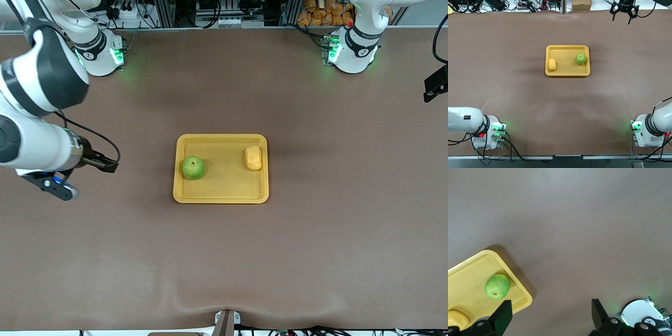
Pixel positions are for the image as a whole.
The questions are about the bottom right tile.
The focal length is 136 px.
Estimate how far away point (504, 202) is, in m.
0.400
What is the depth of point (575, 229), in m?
0.468
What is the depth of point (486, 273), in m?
0.467
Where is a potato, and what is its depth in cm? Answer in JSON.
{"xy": [456, 318], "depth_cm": 48.4}
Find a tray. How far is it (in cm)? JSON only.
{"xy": [469, 280], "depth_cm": 46.5}
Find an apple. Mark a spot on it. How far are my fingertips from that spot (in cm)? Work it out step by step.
Where the fingertips would meet: at (551, 301), depth ≈ 16.4 cm
Apple: at (497, 286), depth ≈ 42.1 cm
Ahead = object depth - fingertip depth = 42.1 - 16.4 = 25.7 cm
Right of the fingertips ≈ -18.8 cm
Down from the fingertips ≈ 4.7 cm
Straight-line distance = √(ahead² + right² + down²) = √(25.7² + (-18.8)² + 4.7²) = 32.2 cm
